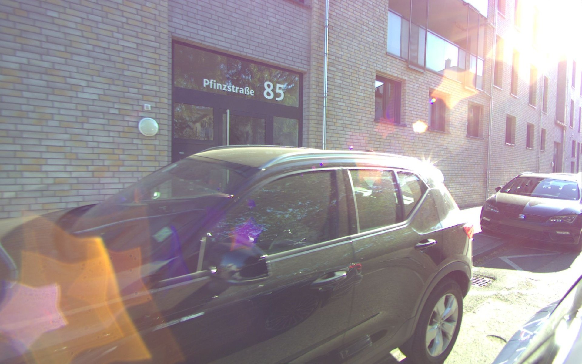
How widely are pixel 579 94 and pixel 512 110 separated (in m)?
16.2

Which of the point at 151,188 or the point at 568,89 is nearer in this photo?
the point at 151,188

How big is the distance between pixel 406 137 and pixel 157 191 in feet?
27.0

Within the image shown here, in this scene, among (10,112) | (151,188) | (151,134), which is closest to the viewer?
(151,188)

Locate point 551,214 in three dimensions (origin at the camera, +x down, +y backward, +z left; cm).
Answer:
(67, -589, -517)

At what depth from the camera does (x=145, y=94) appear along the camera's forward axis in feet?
15.0

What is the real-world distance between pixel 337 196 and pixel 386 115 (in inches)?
246

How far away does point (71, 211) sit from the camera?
1985 millimetres

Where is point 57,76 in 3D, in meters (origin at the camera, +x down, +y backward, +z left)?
(-1.29, -3.96, 3.02)

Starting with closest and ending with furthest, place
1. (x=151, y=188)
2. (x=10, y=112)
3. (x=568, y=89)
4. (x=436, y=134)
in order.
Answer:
(x=151, y=188) → (x=10, y=112) → (x=436, y=134) → (x=568, y=89)

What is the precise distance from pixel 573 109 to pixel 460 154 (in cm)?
1914

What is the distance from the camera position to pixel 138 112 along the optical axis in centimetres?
453

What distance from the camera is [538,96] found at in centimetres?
1602

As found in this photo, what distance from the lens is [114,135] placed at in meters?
4.36

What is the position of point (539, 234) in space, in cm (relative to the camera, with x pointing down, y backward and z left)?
(107, -602, -505)

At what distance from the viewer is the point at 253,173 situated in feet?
5.24

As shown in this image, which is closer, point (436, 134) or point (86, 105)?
point (86, 105)

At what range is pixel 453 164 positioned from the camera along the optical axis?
34.0ft

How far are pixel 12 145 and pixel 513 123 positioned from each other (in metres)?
17.6

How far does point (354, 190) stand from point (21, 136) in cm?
411

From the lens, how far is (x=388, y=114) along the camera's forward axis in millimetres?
9220

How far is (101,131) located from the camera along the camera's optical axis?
4.28 meters

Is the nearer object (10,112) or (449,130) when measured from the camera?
(10,112)
